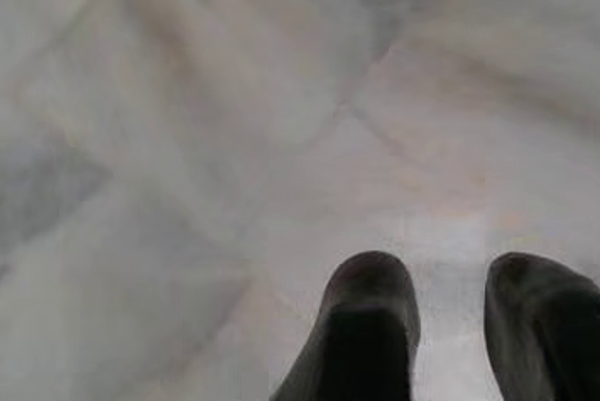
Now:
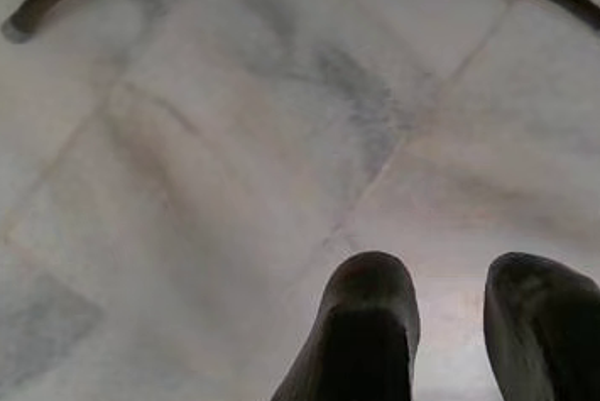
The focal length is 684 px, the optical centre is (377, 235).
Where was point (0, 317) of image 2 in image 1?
[10, 173]
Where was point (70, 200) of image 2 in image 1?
[82, 64]
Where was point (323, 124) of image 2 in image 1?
[334, 2]
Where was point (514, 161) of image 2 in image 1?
[521, 46]
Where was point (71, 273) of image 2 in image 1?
[81, 134]
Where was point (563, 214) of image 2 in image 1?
[567, 99]
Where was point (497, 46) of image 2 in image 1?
out of view
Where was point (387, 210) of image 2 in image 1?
[394, 87]
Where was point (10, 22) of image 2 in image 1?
out of view
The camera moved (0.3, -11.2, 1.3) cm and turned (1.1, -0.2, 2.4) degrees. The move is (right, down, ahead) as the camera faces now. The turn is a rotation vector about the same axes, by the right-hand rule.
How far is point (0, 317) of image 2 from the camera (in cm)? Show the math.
In image 1: (10, 173)
Lens distortion: small
With the camera's turn undone = (10, 173) rotated by (-1.1, 0.2, -2.4) degrees = (12, 202)
Disparity in y = 202 - 317 = -115 px
Pixels from centre = 202 - 235 = -33 px
Depth = (focal length · move down - pixels from centre · move ahead) / disparity = (684 · (-11.2) - (-33) · 1.3) / (-115) = (-7660.8 - (-42.9)) / (-115) = -7617.9 / (-115) = 66.2 cm
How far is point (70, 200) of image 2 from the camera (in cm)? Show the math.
In image 1: (82, 64)
Lens distortion: small
With the camera's turn undone = (82, 64) rotated by (-1.1, 0.2, -2.4) degrees = (80, 90)
Disparity in y = 90 - 200 = -110 px
Pixels from centre = 90 - 235 = -145 px
Depth = (focal length · move down - pixels from centre · move ahead) / disparity = (684 · (-11.2) - (-145) · 1.3) / (-110) = (-7660.8 - (-188.5)) / (-110) = -7472.3 / (-110) = 67.9 cm
